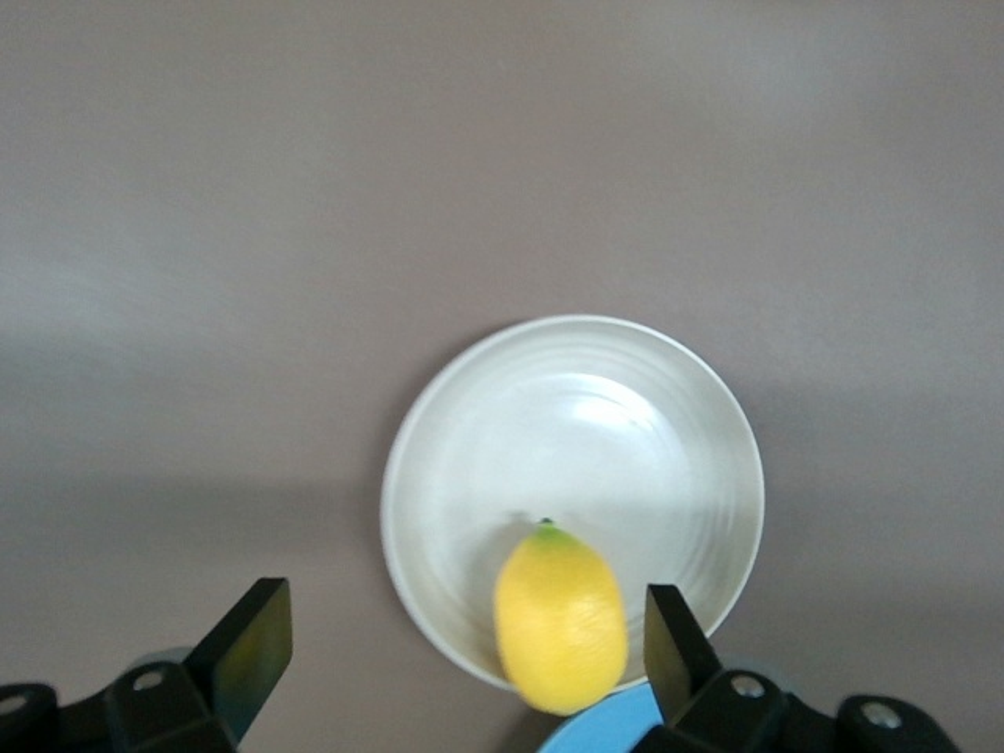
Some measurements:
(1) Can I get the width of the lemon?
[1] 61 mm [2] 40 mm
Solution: [1]
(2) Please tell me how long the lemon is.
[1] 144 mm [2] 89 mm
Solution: [2]
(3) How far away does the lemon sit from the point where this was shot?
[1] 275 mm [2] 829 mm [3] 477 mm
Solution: [1]
